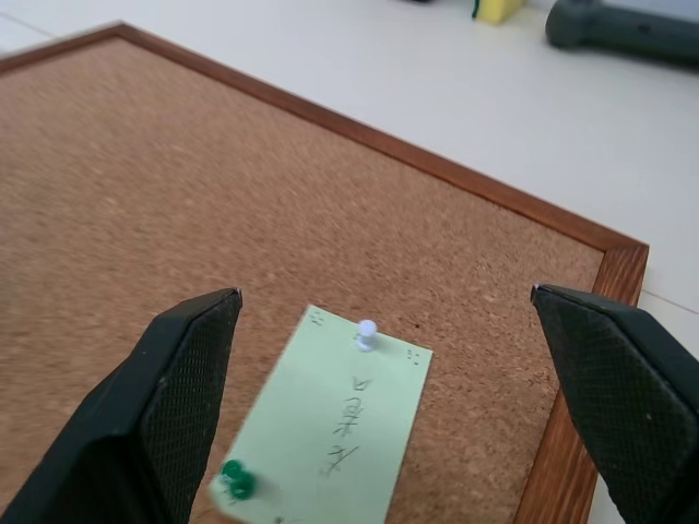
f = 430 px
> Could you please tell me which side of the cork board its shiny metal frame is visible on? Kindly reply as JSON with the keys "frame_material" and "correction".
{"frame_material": "wood", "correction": "The frame of the cork board is brown wood, not shiny metal; it is visible along the far edge and the right side."}
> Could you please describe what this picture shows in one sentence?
A pale green note with handwriting is pinned to a wood-framed cork board lying on a white surface, with two dark gripper fingers reaching in from the sides.
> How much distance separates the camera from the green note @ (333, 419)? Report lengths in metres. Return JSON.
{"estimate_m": 0.143}
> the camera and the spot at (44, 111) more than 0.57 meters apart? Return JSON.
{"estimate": false}
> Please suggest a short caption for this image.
Note pinned to a cork board
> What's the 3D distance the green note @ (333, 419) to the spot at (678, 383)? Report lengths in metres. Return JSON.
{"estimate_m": 0.103}
